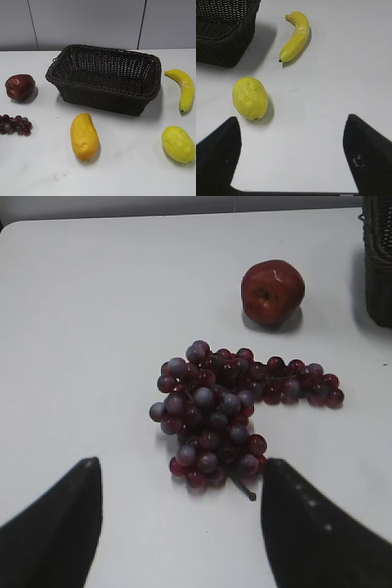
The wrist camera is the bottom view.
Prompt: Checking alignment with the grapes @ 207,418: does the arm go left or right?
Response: Right.

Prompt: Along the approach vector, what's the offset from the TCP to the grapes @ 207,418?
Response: About 20.9 cm.

